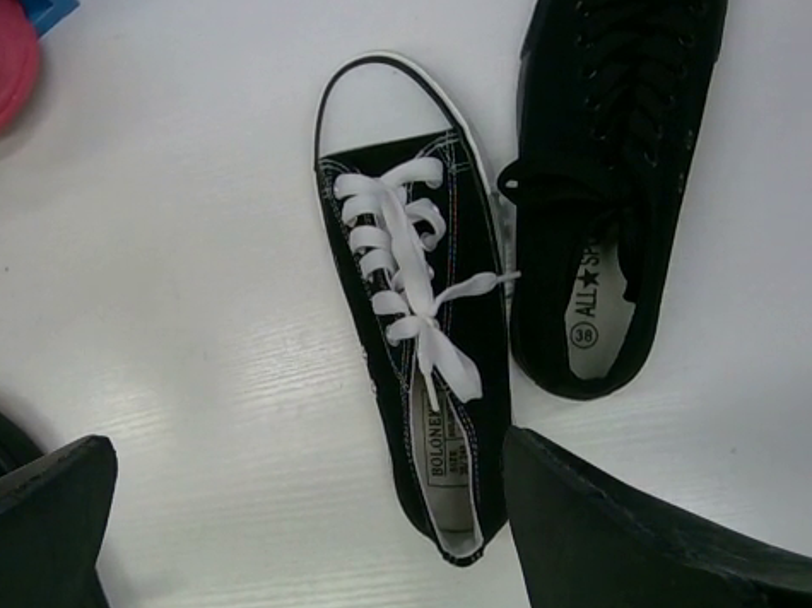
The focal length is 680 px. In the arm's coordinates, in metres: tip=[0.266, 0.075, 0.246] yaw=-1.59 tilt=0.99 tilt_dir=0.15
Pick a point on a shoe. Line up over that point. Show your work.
Shoe: at (624, 35)
Where the gripper would land: (405, 434)
Error right in the picture ≈ 0.102 m
Error up in the picture ≈ 0.177 m
Picture right, in the arm's axes = (cos(yaw), sin(yaw)) = (cos(-1.59), sin(-1.59)) = (-0.019, -1.000)
Picture up, in the arm's axes = (-sin(yaw), cos(yaw)) = (1.000, -0.019)
Move = error right * picture right + error up * picture up = 0.102 * (-0.019, -1.000) + 0.177 * (1.000, -0.019) = (0.175, -0.105) m
Goal = tip + move = (0.266, 0.075) + (0.175, -0.105) = (0.441, -0.030) m
Length of the move = sqrt(0.175^2 + (-0.105)^2) = 0.204 m
Lined up before moving (within 0.02 m)? 0.204 >= 0.02, so no
